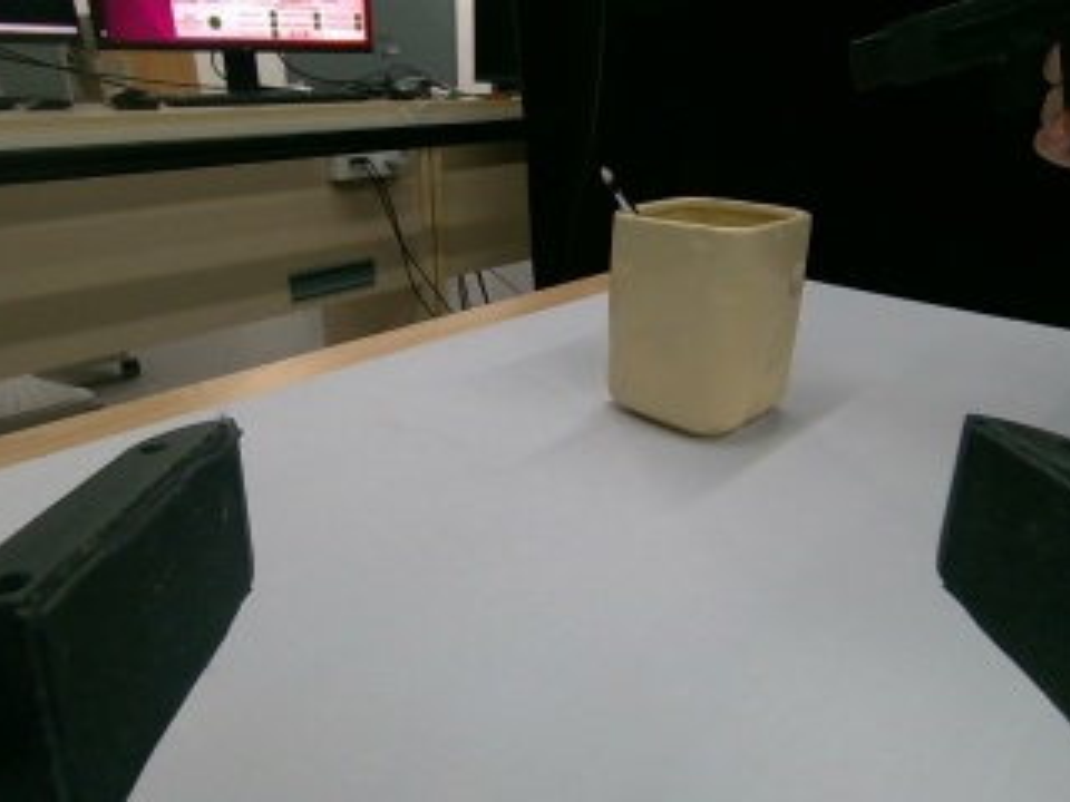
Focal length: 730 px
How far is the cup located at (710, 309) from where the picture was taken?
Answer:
34.4 cm, roughly.
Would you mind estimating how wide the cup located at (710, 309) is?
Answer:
Best guess: 9.9 cm.
